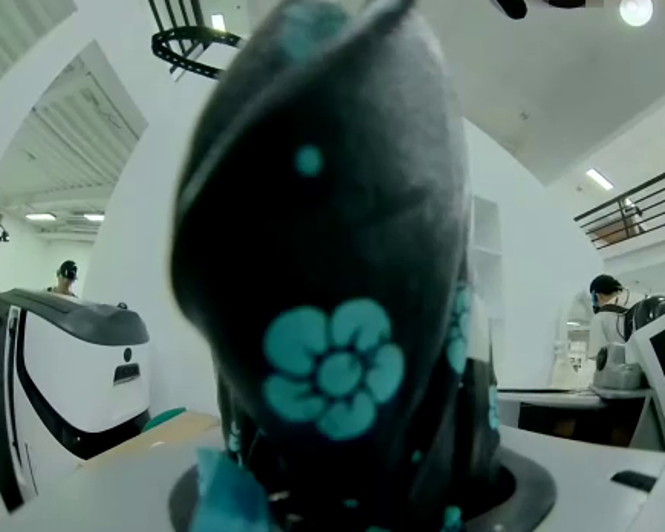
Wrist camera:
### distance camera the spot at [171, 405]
I'd estimate 0.840 metres.

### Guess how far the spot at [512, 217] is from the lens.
It's roughly 1.179 metres from the lens.

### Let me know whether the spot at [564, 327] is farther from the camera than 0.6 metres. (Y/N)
Y

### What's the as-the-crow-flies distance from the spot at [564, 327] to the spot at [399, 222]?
Close to 1.888 metres.

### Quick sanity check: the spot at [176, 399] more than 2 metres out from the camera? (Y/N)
N

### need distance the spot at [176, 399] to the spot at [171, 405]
Straight line: 0.040 metres.

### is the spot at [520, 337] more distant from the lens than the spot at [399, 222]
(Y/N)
Y

